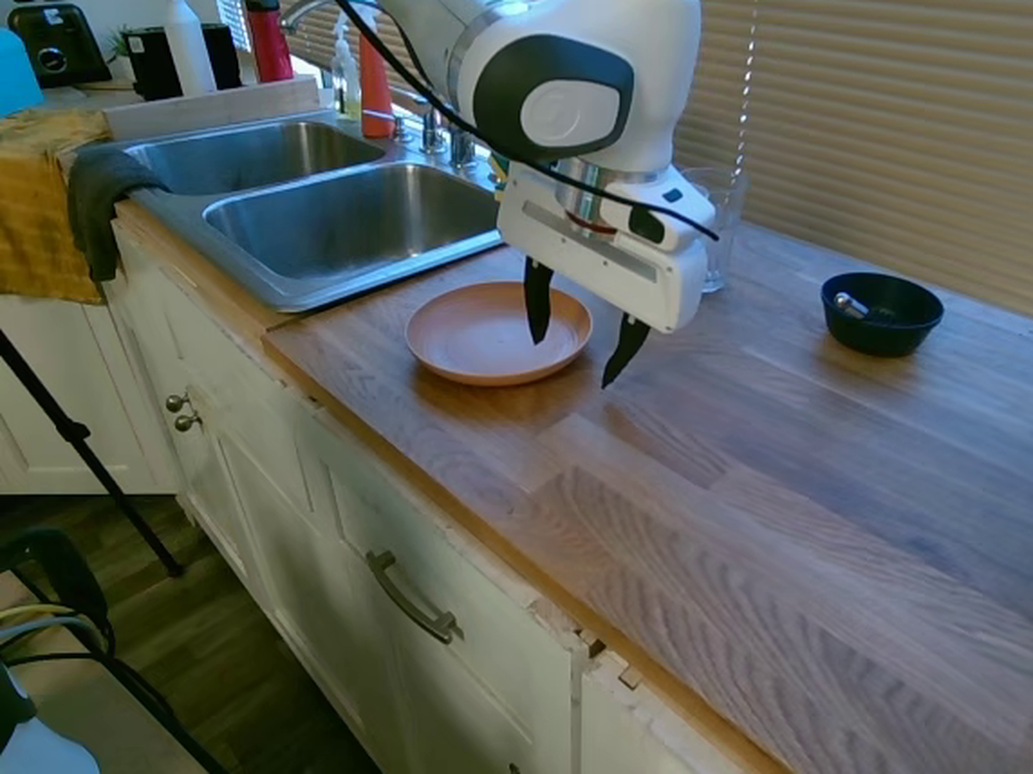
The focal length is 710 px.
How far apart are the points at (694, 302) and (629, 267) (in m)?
0.059
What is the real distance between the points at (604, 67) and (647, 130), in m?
0.073
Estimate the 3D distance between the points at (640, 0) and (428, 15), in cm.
15.0
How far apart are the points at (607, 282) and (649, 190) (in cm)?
9.3
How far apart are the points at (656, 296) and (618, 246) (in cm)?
5.1
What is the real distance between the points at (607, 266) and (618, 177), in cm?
8.6
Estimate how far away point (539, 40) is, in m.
0.429
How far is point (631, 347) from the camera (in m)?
0.627
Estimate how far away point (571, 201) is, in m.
0.550
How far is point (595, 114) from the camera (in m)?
0.461
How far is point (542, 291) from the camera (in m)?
0.659
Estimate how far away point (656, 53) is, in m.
0.472
